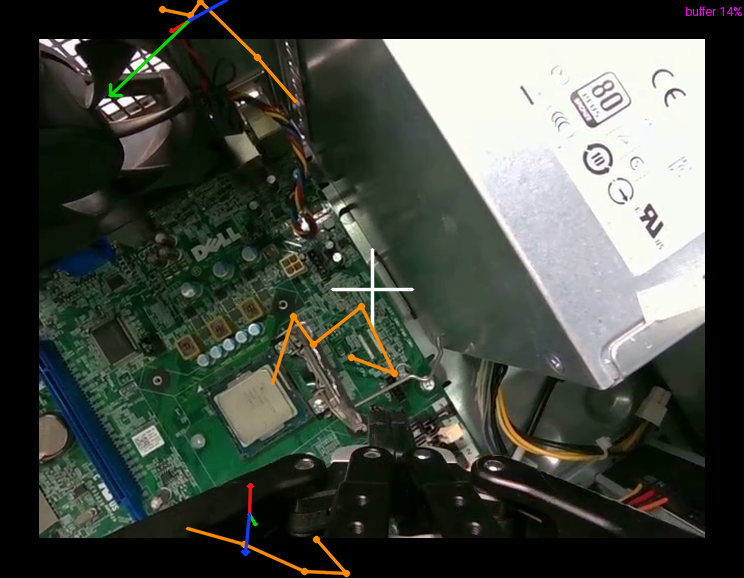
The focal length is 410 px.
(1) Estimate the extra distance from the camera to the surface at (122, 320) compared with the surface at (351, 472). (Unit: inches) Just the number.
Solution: 4.5
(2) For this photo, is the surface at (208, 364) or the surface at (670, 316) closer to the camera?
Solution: surface at (670, 316)
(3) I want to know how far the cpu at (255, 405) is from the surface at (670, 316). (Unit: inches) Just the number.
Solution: 7.1
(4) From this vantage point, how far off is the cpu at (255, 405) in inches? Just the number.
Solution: 8.3
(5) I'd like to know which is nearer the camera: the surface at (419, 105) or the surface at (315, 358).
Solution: surface at (419, 105)
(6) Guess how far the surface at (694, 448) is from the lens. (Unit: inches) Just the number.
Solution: 9.1
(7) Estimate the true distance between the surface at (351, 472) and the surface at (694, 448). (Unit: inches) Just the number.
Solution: 9.3
